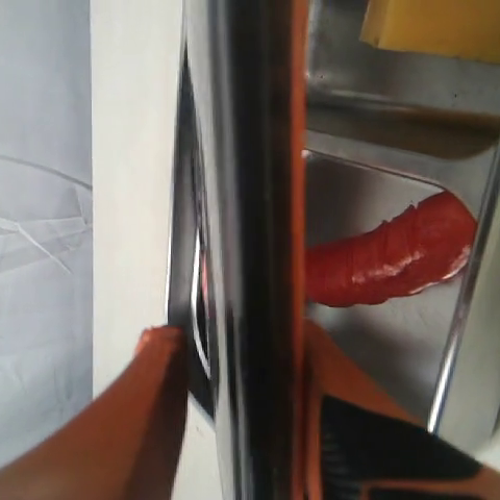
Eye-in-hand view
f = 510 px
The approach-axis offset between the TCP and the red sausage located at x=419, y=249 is 2.4 in.
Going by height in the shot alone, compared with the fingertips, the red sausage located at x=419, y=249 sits higher.
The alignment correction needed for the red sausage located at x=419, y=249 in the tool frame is 2.4 in to the right and 0.1 in up.
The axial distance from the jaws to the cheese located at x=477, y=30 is 2.6 in.
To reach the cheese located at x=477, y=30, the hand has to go right.
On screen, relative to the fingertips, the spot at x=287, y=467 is lower.
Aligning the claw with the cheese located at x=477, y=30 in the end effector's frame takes 2.9 in to the right and 2.9 in up.
